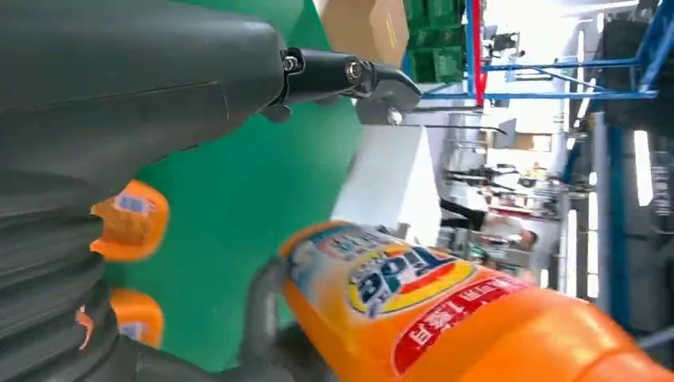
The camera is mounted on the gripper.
In this image, the depth of pixel (x=228, y=357) is roughly 53 cm.
